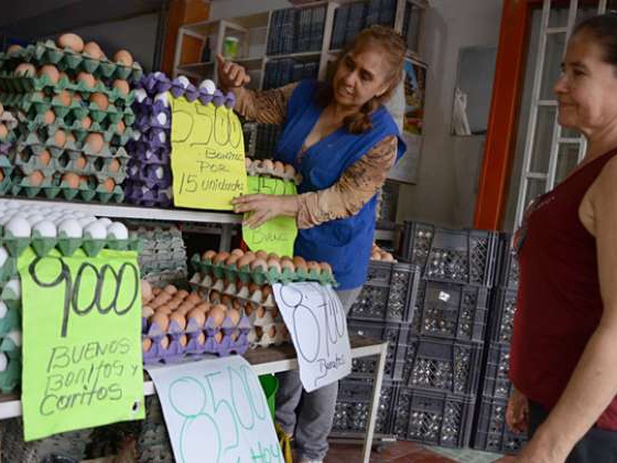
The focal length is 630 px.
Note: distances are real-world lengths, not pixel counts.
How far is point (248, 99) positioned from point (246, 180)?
0.37 meters

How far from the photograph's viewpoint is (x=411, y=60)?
4429mm

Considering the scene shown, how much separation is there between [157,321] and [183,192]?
43 cm

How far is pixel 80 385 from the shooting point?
1.21 meters

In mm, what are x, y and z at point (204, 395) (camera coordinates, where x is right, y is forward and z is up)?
(-241, 1449, -378)

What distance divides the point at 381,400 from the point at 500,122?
5.69 ft

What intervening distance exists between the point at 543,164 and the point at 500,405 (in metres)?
1.42

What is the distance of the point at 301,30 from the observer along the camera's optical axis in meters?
5.22

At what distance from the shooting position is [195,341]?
1505 millimetres

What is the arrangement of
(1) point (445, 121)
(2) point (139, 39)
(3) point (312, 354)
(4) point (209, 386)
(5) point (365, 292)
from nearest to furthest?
(4) point (209, 386)
(3) point (312, 354)
(5) point (365, 292)
(1) point (445, 121)
(2) point (139, 39)

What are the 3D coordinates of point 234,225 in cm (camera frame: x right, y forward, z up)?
(-29, 246, 2)

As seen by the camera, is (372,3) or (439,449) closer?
(439,449)

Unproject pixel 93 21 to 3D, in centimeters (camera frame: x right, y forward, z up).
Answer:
(-317, 918, 309)

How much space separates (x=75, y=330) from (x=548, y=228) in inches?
35.1

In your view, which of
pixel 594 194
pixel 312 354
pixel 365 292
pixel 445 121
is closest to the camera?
pixel 594 194

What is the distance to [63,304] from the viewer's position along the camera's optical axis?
3.88 ft

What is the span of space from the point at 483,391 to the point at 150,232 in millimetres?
2239

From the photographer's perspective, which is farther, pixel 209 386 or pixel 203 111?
pixel 203 111

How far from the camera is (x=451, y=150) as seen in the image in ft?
14.8

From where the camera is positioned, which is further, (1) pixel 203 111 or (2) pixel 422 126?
(2) pixel 422 126

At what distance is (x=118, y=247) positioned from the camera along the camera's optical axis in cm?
130

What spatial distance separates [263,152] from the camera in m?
3.61

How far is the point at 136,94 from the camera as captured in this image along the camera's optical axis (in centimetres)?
163
